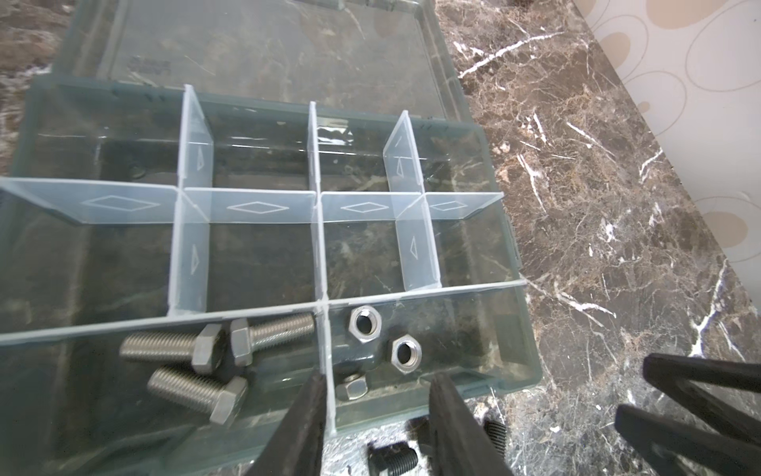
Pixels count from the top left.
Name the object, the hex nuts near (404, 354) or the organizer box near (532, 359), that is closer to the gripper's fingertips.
The hex nuts
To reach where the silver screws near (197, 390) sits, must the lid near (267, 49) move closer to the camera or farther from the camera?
Closer
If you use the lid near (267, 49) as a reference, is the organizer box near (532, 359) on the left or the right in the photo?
Right
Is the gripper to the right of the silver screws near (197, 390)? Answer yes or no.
Yes
